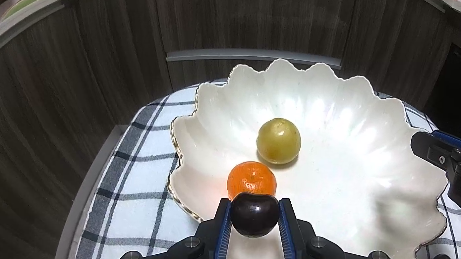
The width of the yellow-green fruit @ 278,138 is 45 mm.
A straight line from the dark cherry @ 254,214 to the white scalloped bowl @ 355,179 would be 161 mm long.
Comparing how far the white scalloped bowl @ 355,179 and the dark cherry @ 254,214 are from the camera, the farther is the white scalloped bowl.
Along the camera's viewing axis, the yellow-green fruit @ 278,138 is 197 mm out.
